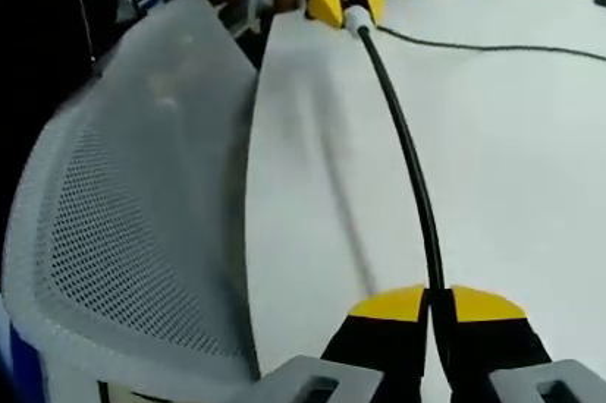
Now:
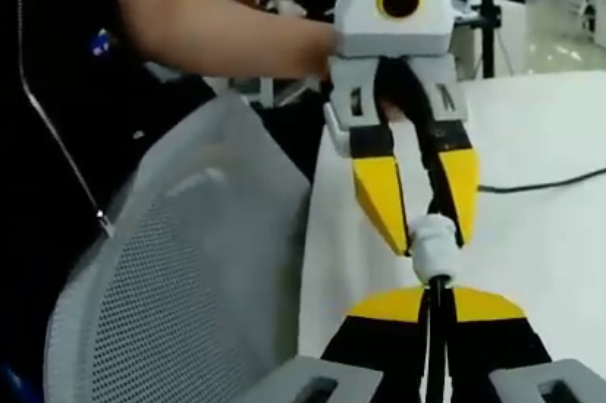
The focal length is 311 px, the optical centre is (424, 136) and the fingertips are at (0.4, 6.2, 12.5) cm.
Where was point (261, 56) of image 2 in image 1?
out of view
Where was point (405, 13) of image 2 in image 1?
out of view
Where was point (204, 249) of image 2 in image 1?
[168, 123]
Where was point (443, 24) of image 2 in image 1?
out of view
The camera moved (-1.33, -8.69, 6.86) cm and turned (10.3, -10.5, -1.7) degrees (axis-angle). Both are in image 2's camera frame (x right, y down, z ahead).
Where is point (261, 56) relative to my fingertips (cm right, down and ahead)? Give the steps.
In image 1: out of view, so can't triangulate
Depth by eye ~ 27.6 cm
Right of the camera ~ -16.4 cm
Down from the camera ~ -8.1 cm
Offset = (right, down, depth) - fingertips = (-16.4, -8.1, 27.6) - (0.4, 6.2, 12.5) = (-16.8, -14.3, 15.1) cm
Is that point where the fingertips would close? no
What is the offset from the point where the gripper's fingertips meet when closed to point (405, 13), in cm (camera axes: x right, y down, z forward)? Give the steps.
In image 1: out of view, so can't triangulate
Depth by eye ~ 18.2 cm
Right of the camera ~ -1.1 cm
Down from the camera ~ -7.6 cm
Offset = (right, down, depth) - fingertips = (-1.1, -7.6, 18.2) - (0.4, 6.2, 12.5) = (-1.5, -13.8, 5.7) cm
Is that point where the fingertips would close? no
